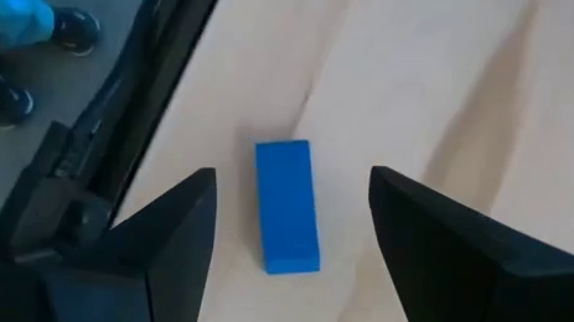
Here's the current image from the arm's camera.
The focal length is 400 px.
From the image, the width of the blue eraser near <288, 206> is estimated at 2 cm.
From one end to the other, the blue eraser near <288, 206> is roughly 5 cm.
